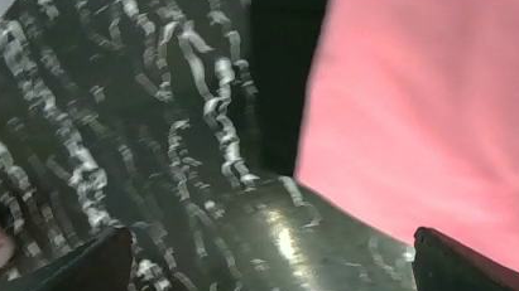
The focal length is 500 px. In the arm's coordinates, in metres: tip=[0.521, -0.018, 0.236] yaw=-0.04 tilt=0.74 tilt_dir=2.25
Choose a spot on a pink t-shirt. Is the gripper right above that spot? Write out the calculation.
Pink t-shirt: at (472, 78)
Spot straight below the gripper: (412, 128)
Error right in the image ≈ 0.028 m
Error up in the image ≈ 0.029 m
Image right, in the arm's axes = (cos(yaw), sin(yaw)) = (cos(-0.04), sin(-0.04)) = (0.999, -0.040)
Image up, in the arm's axes = (-sin(yaw), cos(yaw)) = (0.040, 0.999)
Move = error right * image right + error up * image up = 0.028 * (0.999, -0.040) + 0.029 * (0.040, 0.999) = (0.029, 0.028) m
Goal = tip + move = (0.521, -0.018) + (0.029, 0.028) = (0.550, 0.010) m
Length of the move = sqrt(0.029^2 + 0.028^2) = 0.040 m
Lined up (within 0.02 m)? 0.040 >= 0.02, so no
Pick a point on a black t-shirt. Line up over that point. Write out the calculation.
Black t-shirt: at (289, 15)
Spot straight below the gripper: (412, 128)
Error right in the image ≈ -0.091 m
Error up in the image ≈ 0.057 m
Image right, in the arm's axes = (cos(yaw), sin(yaw)) = (cos(-0.04), sin(-0.04)) = (0.999, -0.040)
Image up, in the arm's axes = (-sin(yaw), cos(yaw)) = (0.040, 0.999)
Move = error right * image right + error up * image up = -0.091 * (0.999, -0.040) + 0.057 * (0.040, 0.999) = (-0.089, 0.061) m
Goal = tip + move = (0.521, -0.018) + (-0.089, 0.061) = (0.432, 0.043) m
Length of the move = sqrt((-0.089)^2 + 0.061^2) = 0.108 m
Lined up already (within 0.02 m)? 0.108 >= 0.02, so no
